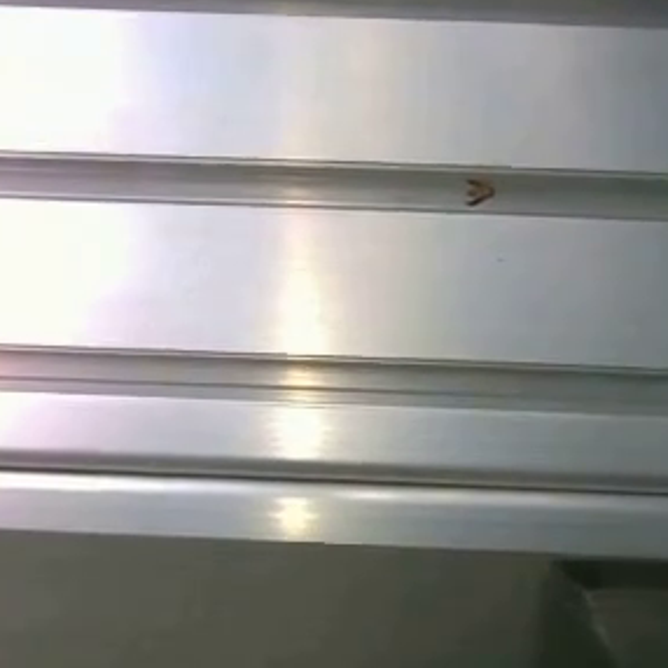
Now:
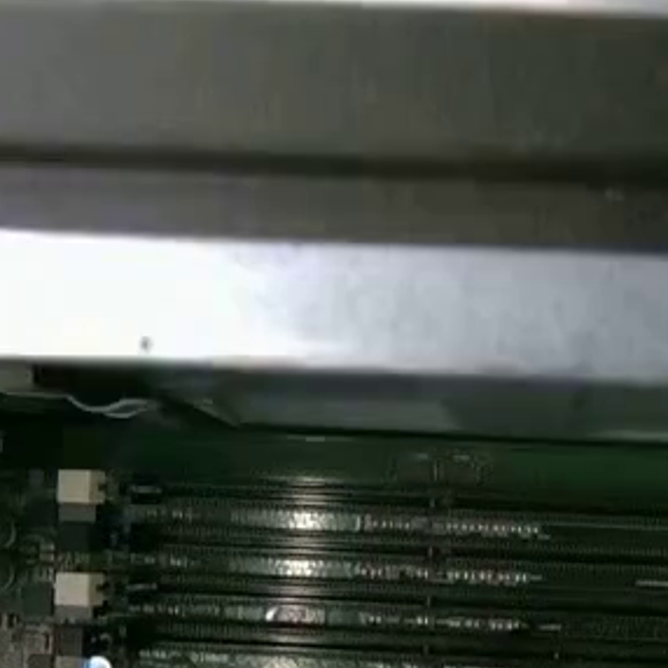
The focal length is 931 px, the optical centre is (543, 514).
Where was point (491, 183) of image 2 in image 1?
moved
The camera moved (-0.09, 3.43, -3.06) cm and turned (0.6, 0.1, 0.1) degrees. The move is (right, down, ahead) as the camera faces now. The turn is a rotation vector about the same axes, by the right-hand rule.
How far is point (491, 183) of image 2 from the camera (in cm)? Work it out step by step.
In image 1: it moved, so can't triangulate
Estimated depth ≈ 4.7 cm
